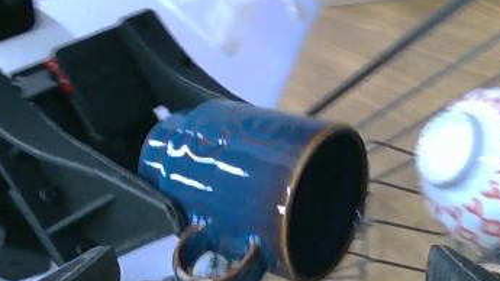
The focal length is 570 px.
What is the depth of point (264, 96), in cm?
84.9
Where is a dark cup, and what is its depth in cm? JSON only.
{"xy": [268, 183], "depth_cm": 19.8}
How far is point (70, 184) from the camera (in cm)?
25.3
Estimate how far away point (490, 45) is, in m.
0.469
